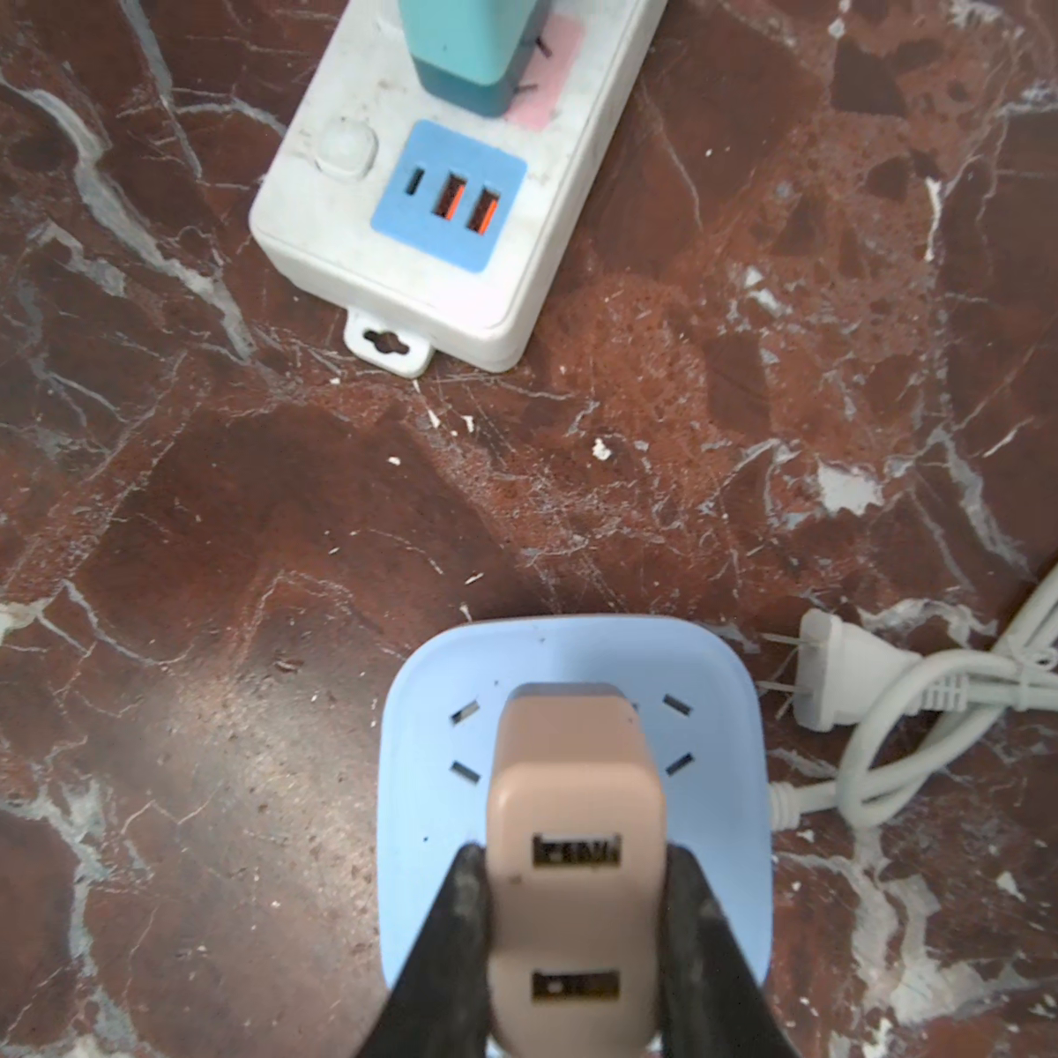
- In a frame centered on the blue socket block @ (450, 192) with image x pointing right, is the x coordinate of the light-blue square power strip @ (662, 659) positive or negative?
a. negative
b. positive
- b.
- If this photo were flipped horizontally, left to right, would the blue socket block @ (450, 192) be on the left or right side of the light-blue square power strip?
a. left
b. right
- b.
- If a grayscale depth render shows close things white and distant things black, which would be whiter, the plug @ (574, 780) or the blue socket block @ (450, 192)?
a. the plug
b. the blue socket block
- a.
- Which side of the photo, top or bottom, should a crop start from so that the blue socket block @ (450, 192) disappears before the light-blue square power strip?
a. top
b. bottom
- a.
